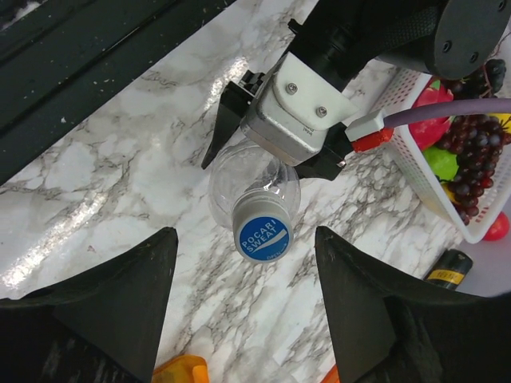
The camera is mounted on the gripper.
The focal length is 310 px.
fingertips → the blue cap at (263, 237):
0.01 m
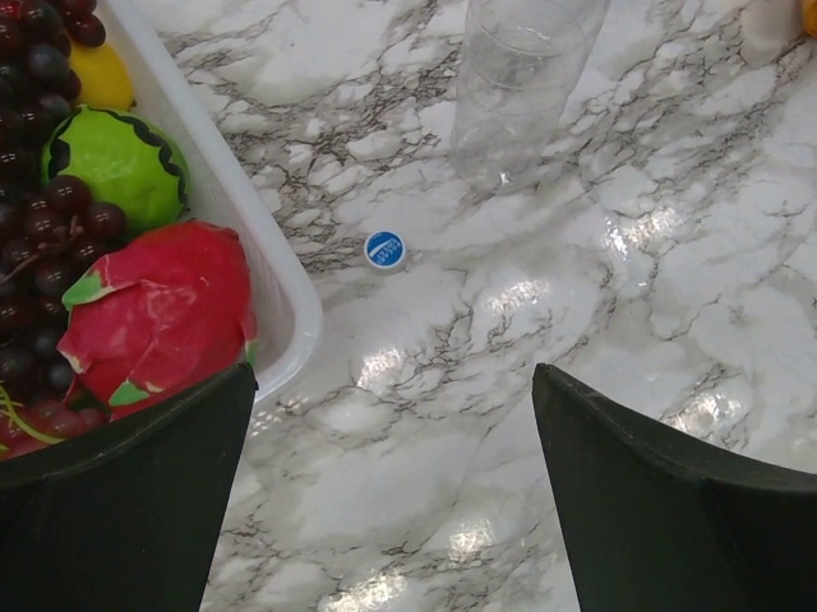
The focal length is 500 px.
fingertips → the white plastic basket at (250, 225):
0.14 m
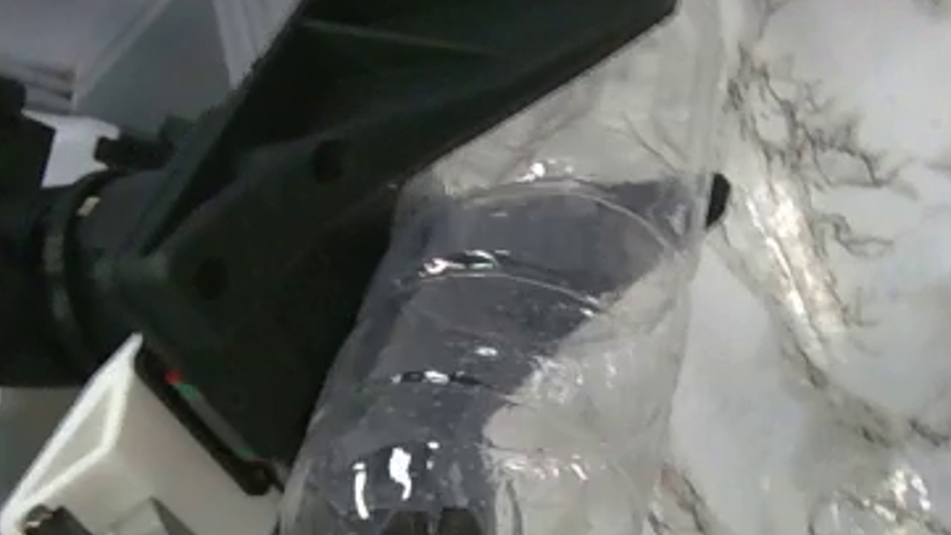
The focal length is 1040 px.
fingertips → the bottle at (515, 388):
0.04 m
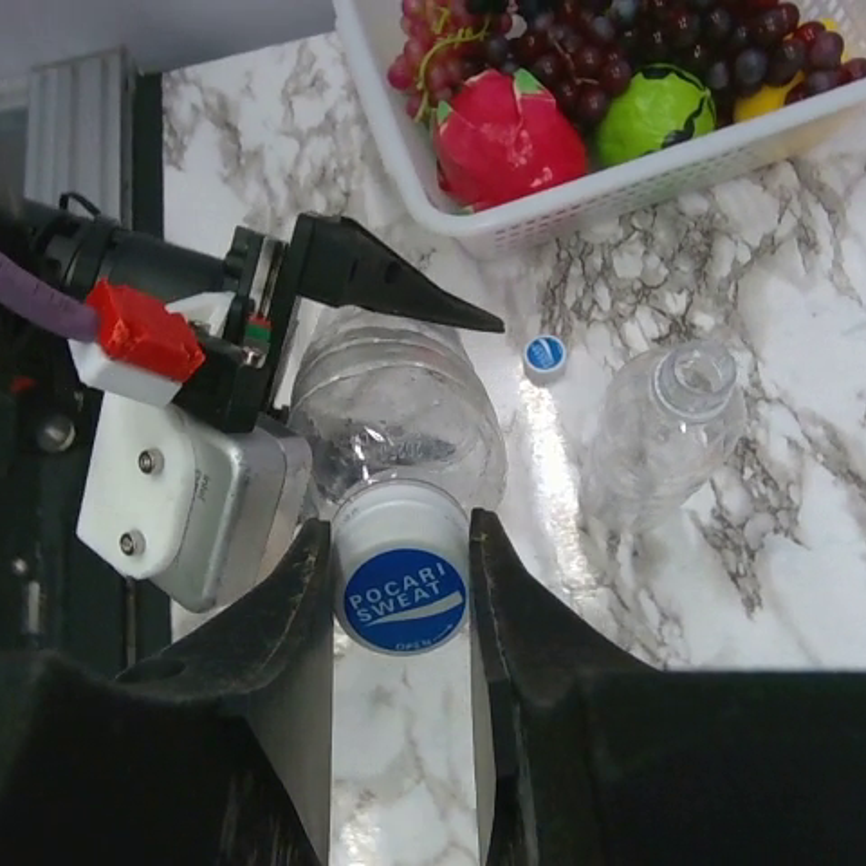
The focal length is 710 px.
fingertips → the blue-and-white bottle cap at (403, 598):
0.02 m
